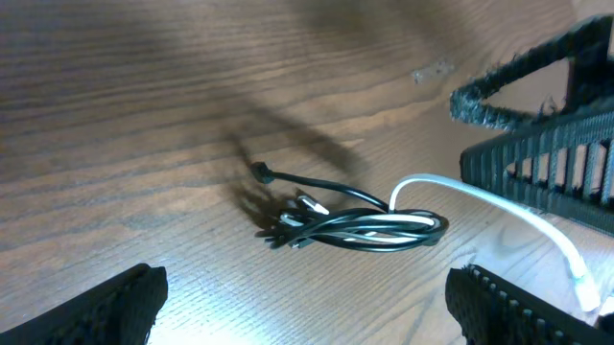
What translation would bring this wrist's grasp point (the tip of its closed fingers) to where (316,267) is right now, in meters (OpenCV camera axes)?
(0.007, 0.046, 0.167)

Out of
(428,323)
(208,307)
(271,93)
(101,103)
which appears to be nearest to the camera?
(101,103)

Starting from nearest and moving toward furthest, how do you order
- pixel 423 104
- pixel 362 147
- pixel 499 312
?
1. pixel 499 312
2. pixel 362 147
3. pixel 423 104

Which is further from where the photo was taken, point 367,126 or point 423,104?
point 423,104

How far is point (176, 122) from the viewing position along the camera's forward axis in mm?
215

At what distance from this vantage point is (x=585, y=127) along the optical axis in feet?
0.32

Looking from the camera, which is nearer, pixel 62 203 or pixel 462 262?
pixel 62 203

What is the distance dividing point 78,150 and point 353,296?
9.32 inches

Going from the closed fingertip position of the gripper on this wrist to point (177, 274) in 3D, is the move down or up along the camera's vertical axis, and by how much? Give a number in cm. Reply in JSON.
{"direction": "down", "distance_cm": 3.4}

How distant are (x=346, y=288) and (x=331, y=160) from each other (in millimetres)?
115

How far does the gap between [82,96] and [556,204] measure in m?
0.25

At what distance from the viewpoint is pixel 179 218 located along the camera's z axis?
0.21 m

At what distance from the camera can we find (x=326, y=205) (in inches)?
10.74

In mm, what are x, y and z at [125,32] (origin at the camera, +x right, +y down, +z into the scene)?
(-122, -93, 204)

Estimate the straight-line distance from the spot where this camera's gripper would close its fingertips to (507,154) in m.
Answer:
0.08

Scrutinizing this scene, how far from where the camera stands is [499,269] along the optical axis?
15.84 inches

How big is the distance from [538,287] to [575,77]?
0.41m

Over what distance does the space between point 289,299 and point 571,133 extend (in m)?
0.21

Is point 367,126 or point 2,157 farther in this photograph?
point 367,126

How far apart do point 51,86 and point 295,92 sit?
16.5cm

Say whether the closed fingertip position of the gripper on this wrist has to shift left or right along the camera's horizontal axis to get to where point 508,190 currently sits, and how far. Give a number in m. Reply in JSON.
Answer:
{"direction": "right", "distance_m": 0.074}

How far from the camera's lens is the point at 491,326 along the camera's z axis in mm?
81

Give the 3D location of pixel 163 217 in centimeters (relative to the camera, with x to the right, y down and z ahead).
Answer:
(-9.6, 2.9, 20.5)

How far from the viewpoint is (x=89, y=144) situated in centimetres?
18.8

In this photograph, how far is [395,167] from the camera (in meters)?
0.32

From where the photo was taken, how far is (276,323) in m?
0.24

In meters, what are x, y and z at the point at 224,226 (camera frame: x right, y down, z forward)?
(-0.062, 0.039, 0.225)
